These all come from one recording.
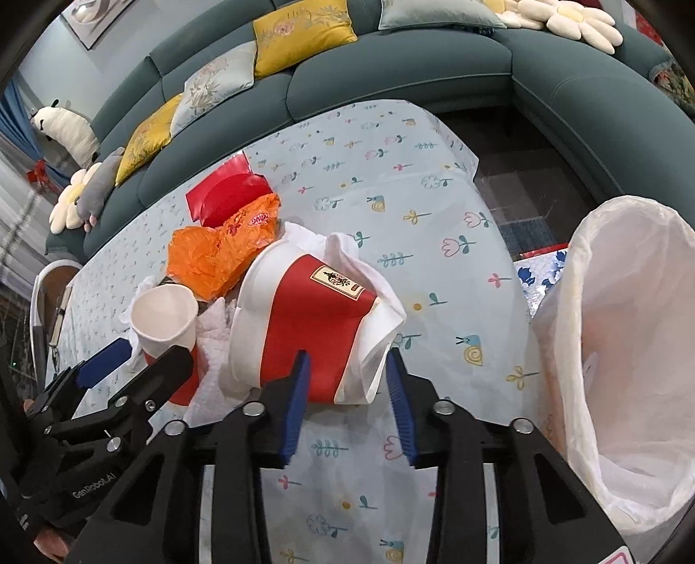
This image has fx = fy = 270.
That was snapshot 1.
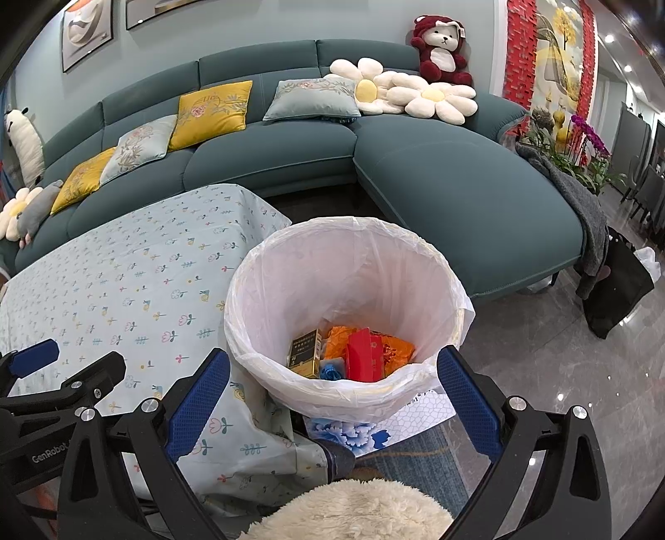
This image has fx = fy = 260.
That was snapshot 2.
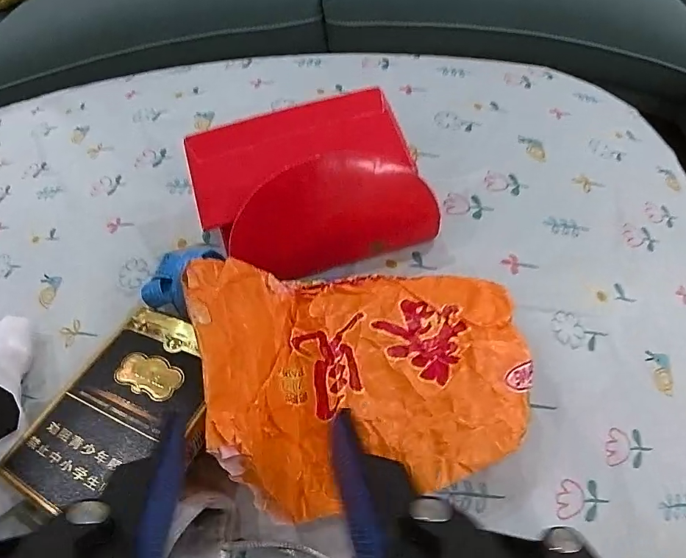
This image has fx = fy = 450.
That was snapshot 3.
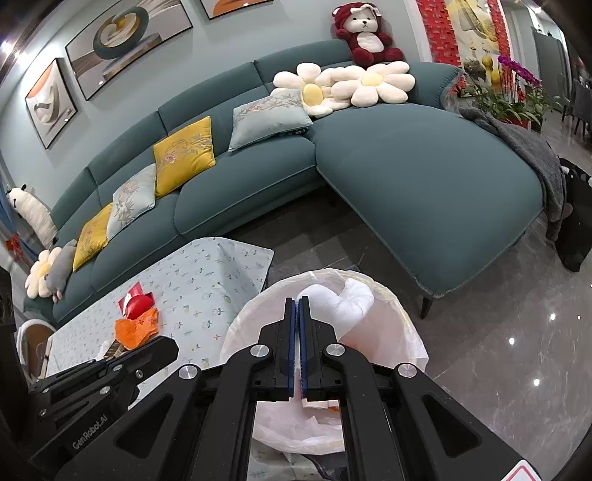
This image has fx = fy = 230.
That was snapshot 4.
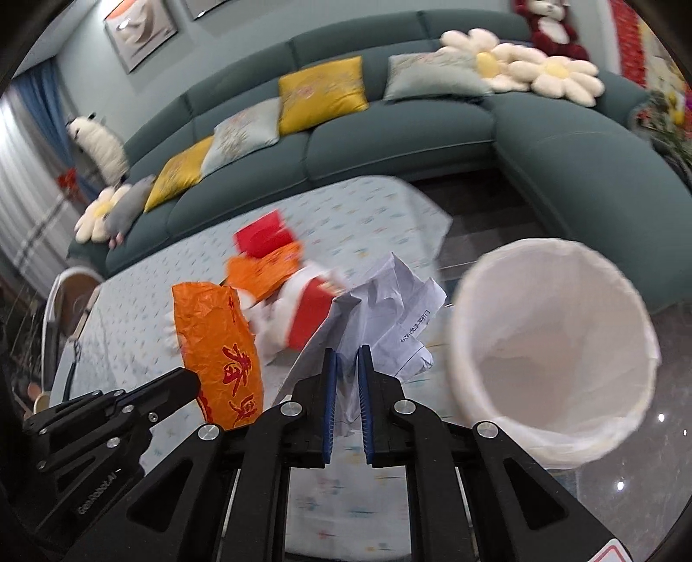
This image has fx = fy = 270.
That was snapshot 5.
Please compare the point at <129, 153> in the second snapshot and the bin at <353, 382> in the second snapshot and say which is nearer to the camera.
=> That's the bin at <353, 382> in the second snapshot.
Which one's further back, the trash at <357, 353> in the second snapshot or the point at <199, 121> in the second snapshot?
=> That's the point at <199, 121> in the second snapshot.
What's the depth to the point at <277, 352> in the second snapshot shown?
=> Looks like 365 mm.
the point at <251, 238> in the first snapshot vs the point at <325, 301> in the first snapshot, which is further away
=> the point at <251, 238> in the first snapshot
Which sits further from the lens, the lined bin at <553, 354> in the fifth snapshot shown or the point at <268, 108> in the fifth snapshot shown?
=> The point at <268, 108> in the fifth snapshot shown is the farther one.
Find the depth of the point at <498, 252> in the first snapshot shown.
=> I'd estimate 162 mm.
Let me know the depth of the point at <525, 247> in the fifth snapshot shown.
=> About 257 mm from the camera.
